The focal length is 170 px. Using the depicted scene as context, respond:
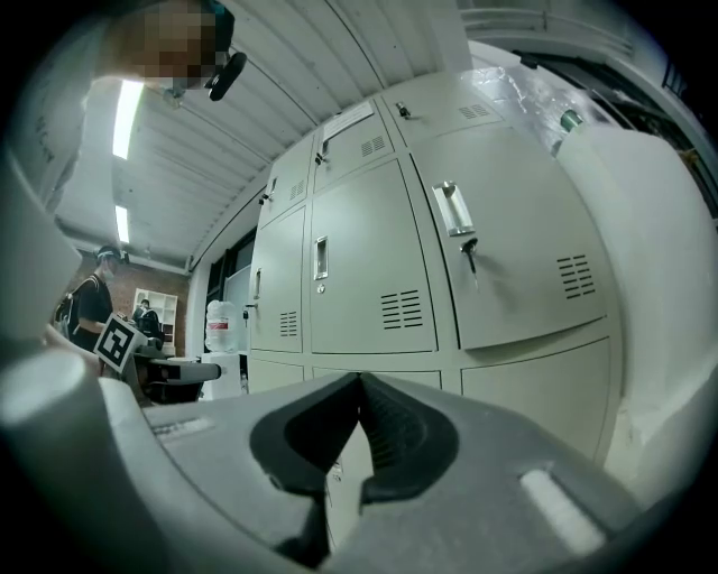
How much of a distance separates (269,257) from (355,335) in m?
0.410

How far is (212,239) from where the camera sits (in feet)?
8.040

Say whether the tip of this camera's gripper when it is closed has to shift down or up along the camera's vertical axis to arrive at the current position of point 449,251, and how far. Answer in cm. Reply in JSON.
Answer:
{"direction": "up", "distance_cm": 10.8}

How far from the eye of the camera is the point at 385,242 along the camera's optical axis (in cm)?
32.3

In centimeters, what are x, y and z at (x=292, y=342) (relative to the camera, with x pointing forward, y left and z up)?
(39.9, 17.1, -14.0)

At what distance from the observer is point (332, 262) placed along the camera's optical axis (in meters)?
0.380

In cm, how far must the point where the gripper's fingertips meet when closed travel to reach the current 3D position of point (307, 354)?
30.2

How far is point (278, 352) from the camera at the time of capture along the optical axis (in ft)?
1.372

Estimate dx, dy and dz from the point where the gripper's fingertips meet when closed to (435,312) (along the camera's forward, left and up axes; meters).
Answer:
(0.149, -0.129, 0.013)

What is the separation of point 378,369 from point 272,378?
334 mm

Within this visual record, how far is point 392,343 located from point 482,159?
15.44 inches

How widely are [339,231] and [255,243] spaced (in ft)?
1.427

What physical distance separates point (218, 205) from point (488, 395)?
3.357 meters

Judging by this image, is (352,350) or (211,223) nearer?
(352,350)

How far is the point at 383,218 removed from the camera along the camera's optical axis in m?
0.336

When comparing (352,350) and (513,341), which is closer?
(513,341)

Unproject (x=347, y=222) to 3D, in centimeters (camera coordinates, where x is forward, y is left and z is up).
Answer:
(38.2, 3.0, 15.3)

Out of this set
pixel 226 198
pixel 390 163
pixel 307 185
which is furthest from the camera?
pixel 226 198

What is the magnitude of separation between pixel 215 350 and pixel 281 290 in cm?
143.4

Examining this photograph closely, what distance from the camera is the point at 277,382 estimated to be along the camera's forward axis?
15.85 inches

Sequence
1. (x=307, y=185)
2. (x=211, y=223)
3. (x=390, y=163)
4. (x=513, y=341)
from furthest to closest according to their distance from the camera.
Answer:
1. (x=211, y=223)
2. (x=307, y=185)
3. (x=390, y=163)
4. (x=513, y=341)

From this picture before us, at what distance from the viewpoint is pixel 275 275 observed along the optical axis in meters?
0.486

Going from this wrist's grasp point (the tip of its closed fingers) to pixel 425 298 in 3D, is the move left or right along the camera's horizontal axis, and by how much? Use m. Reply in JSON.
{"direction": "right", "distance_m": 0.116}

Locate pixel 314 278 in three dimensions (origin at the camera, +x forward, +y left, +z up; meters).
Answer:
(0.398, 0.108, 0.021)

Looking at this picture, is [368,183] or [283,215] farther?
[283,215]

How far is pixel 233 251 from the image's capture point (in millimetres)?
2773

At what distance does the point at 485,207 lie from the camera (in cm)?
22.4
